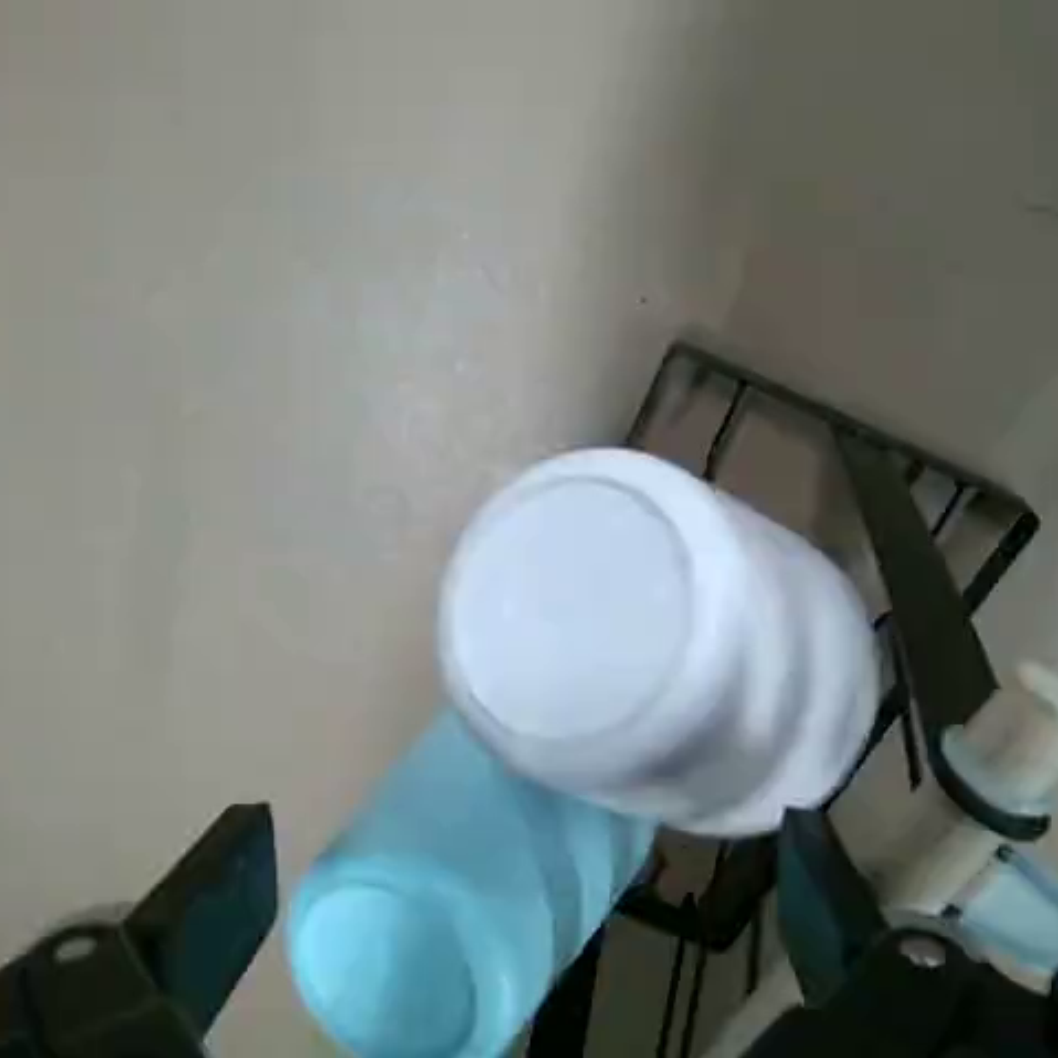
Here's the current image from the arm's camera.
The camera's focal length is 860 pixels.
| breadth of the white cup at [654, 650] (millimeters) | 66 |
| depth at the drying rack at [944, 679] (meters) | 0.143 |
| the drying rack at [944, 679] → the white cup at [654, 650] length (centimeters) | 4.9 |
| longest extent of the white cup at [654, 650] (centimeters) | 9.7 |
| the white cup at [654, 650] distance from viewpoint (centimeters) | 15.7 |
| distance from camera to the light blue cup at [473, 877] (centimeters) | 17.4 |
